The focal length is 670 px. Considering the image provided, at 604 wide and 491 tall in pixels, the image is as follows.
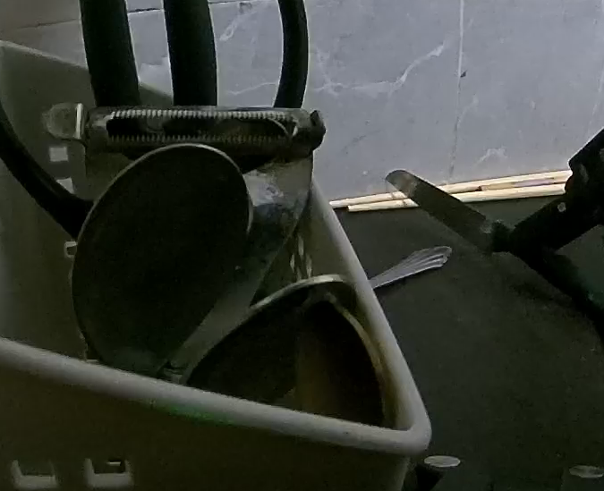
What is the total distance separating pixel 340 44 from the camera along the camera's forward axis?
39.3 centimetres

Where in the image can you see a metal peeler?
(184, 124)

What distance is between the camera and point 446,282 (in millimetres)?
378

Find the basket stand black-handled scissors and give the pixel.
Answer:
[107,33]

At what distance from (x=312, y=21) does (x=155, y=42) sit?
0.093 metres

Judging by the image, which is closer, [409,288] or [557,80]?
[409,288]

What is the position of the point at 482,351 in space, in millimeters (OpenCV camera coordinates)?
(91, 51, 324)

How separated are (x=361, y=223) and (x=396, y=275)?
0.202 feet

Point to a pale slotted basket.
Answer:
(68,361)

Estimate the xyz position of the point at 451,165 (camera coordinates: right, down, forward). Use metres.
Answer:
(0.105, -0.055, 0.460)

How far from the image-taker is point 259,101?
1.288ft

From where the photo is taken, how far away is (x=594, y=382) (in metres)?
0.305

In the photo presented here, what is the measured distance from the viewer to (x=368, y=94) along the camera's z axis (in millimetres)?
414

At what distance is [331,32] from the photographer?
1.272ft

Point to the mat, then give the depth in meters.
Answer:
(515, 415), 0.286 meters

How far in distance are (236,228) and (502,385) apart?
0.207 metres

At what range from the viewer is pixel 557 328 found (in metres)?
0.341

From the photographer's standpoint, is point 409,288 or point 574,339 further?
point 409,288

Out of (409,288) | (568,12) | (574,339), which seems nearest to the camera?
(574,339)

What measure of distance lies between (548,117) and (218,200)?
1.300 ft

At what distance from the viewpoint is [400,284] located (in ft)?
1.229
